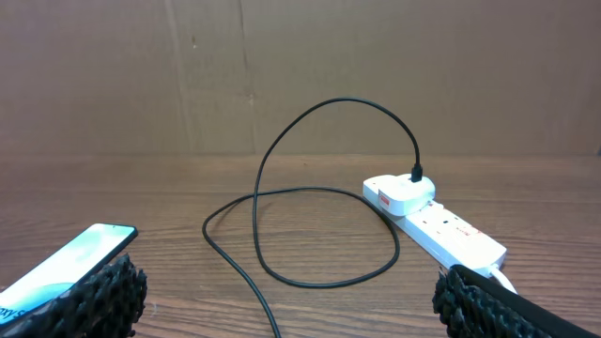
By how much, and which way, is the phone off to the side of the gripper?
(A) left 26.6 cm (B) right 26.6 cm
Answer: (A) left 26.6 cm
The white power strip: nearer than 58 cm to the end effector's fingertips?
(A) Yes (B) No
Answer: (A) Yes
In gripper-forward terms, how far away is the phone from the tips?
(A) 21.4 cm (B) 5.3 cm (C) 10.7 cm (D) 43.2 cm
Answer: (A) 21.4 cm
